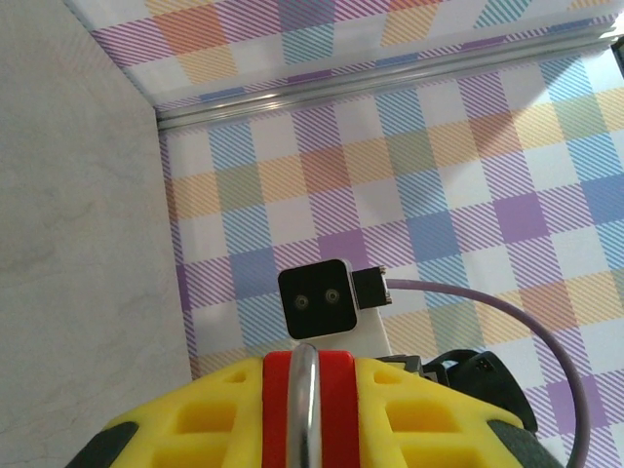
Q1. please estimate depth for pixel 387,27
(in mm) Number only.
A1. 658

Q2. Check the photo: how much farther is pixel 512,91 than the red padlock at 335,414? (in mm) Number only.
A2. 713

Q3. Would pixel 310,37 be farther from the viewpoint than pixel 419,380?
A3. yes

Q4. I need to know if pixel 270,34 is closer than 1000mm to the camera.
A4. yes

